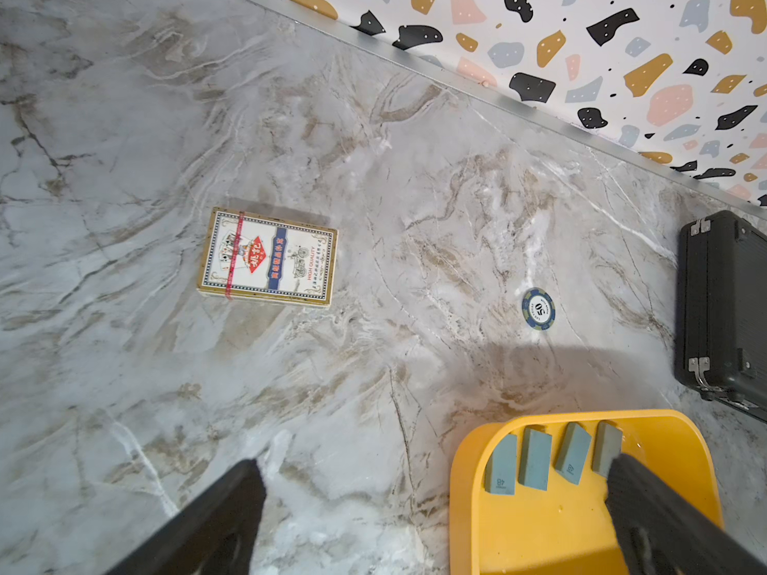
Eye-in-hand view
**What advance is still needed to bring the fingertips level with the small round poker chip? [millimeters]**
243 mm

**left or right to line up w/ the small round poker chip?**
right

